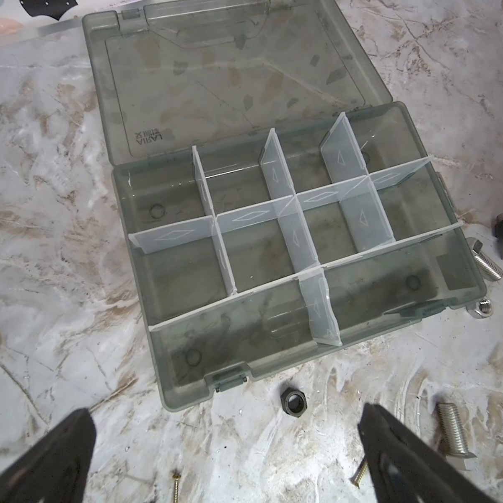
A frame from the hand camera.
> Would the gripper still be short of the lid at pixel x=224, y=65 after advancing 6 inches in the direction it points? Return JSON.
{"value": true}
